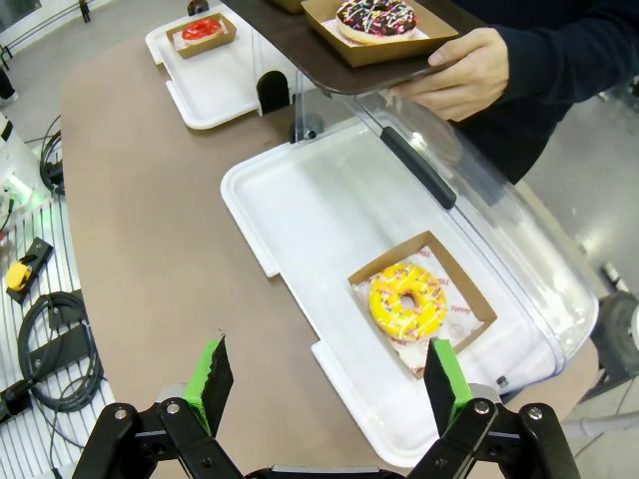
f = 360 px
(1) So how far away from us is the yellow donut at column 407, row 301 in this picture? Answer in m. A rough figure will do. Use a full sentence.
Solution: In camera coordinates, the yellow donut at column 407, row 301 has a depth of 0.41 m.
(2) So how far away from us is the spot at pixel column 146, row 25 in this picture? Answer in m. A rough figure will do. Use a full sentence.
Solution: In camera coordinates, the spot at pixel column 146, row 25 has a depth of 2.26 m.
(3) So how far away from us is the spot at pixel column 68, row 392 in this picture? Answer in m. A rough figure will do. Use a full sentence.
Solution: In camera coordinates, the spot at pixel column 68, row 392 has a depth of 0.50 m.
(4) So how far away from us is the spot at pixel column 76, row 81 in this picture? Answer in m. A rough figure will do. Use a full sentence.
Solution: In camera coordinates, the spot at pixel column 76, row 81 has a depth of 0.68 m.
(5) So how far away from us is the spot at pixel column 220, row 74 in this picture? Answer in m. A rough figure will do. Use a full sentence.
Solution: In camera coordinates, the spot at pixel column 220, row 74 has a depth of 0.65 m.
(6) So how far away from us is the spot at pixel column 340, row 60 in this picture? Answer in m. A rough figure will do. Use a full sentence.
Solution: In camera coordinates, the spot at pixel column 340, row 60 has a depth of 0.32 m.
